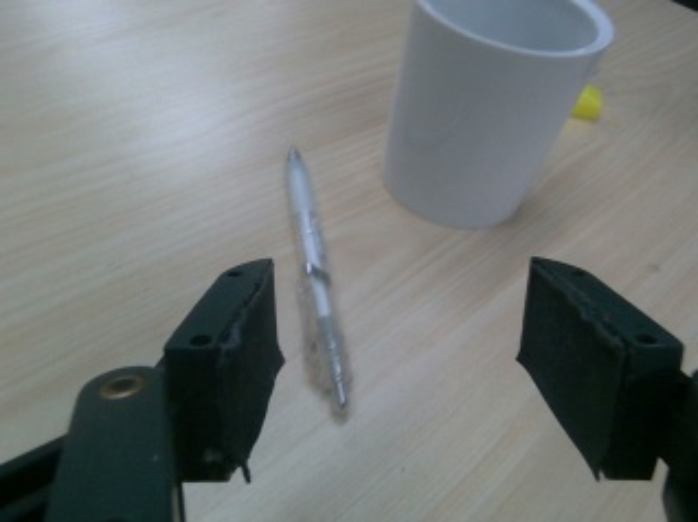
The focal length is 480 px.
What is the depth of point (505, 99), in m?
0.201
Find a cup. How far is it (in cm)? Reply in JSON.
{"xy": [501, 55], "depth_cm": 18.9}
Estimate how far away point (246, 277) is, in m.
0.093
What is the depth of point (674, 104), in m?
0.366
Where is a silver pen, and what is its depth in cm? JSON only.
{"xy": [328, 334], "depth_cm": 20.1}
